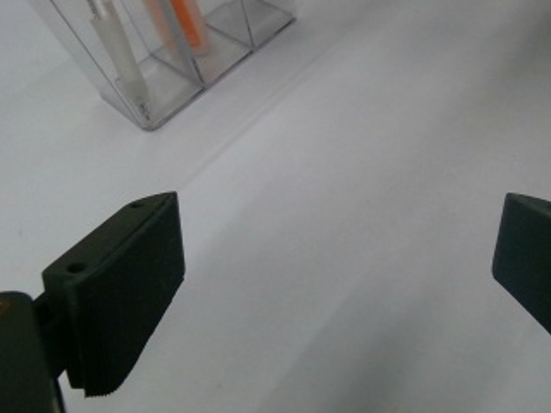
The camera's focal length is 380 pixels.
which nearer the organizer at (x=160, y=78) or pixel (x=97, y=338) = pixel (x=97, y=338)
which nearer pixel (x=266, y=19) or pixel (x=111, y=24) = pixel (x=111, y=24)
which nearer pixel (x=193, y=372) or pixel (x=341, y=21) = pixel (x=193, y=372)
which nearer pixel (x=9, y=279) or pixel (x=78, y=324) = pixel (x=78, y=324)
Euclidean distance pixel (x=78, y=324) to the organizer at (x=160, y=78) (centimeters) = 16.4
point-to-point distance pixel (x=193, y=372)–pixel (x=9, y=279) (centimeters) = 10.4
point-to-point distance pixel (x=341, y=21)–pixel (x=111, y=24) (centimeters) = 14.2
